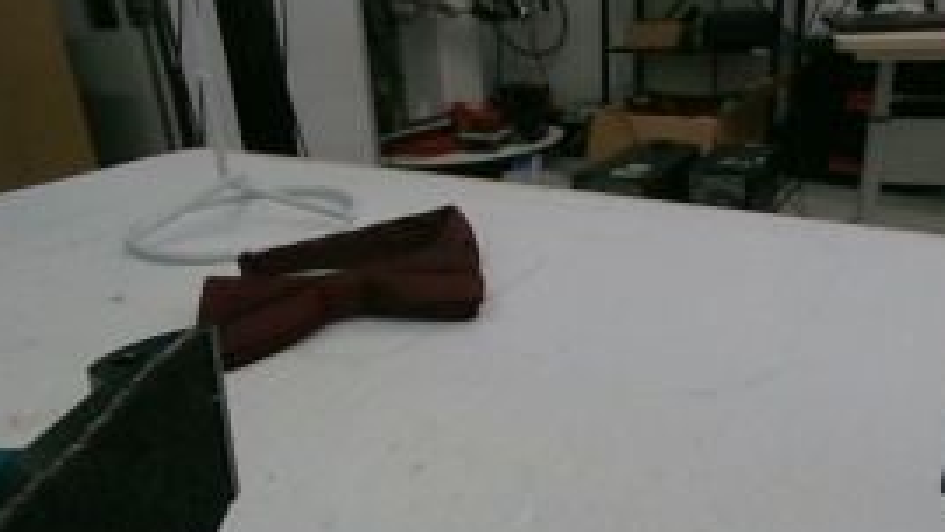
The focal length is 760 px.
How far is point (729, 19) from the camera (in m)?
2.962
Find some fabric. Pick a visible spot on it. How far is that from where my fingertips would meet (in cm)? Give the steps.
Where the fingertips would meet: at (567, 369), depth ≈ 11.2 cm
Fabric: at (397, 267), depth ≈ 33.8 cm
Ahead = object depth - fingertip depth = 33.8 - 11.2 = 22.6 cm
Right of the fingertips ≈ -5.7 cm
Down from the fingertips ≈ -3.2 cm
Straight-line distance = √(ahead² + right² + down²) = √(22.6² + (-5.7)² + (-3.2)²) = 23.5 cm
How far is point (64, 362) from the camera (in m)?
0.308
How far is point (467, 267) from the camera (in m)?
0.343
